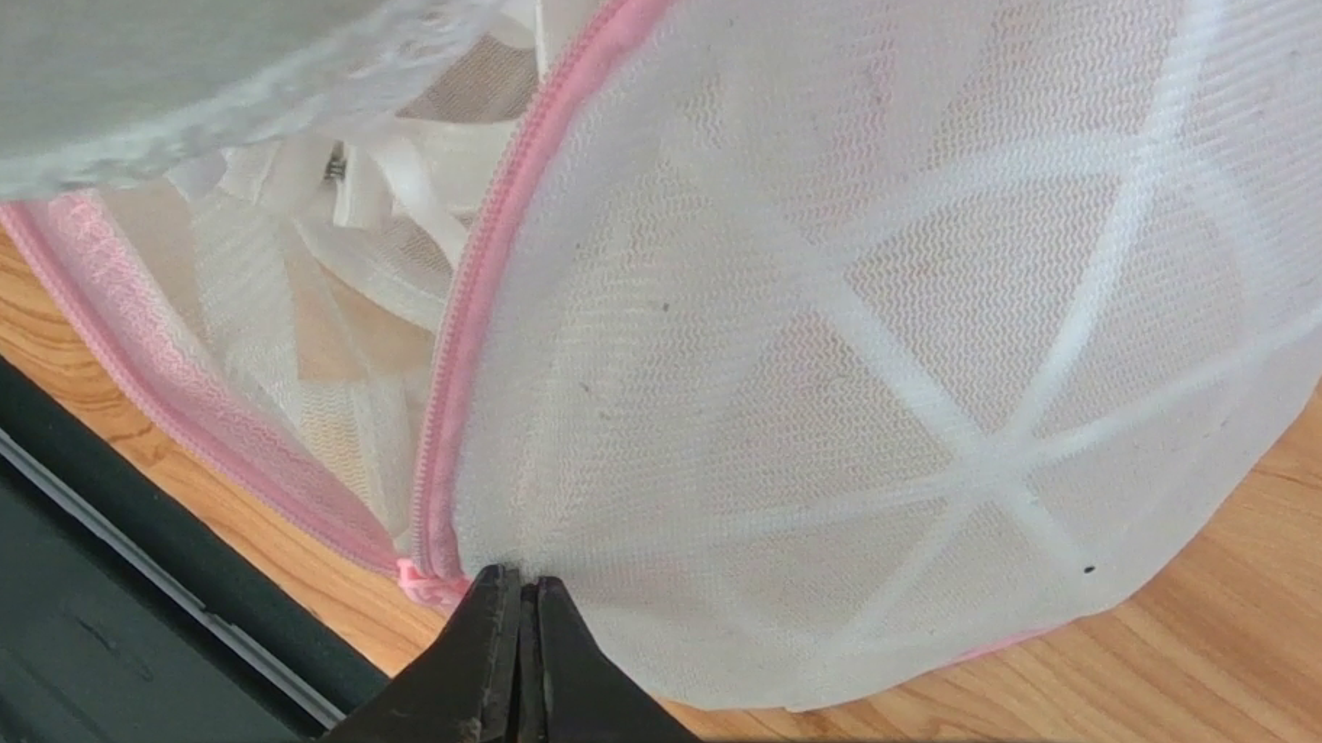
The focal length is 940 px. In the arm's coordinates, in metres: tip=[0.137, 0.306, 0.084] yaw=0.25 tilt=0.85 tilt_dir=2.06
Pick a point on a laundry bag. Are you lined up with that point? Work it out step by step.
Laundry bag: at (800, 317)
Spot straight below the gripper: (608, 546)
Gap right in the image ≈ 0.042 m
Gap up in the image ≈ 0.041 m
Image right, in the arm's axes = (cos(yaw), sin(yaw)) = (cos(0.25), sin(0.25)) = (0.969, 0.247)
Image up, in the arm's axes = (-sin(yaw), cos(yaw)) = (-0.247, 0.969)
Move = gap right · image right + gap up · image up = 0.042 · (0.969, 0.247) + 0.041 · (-0.247, 0.969) = (0.031, 0.050) m
New position = tip + move = (0.137, 0.306) + (0.031, 0.050) = (0.168, 0.356) m
Distance to move = √(0.031² + 0.050²) = 0.059 m
Lined up (within 0.02 m)? 0.059 ≥ 0.02, so no
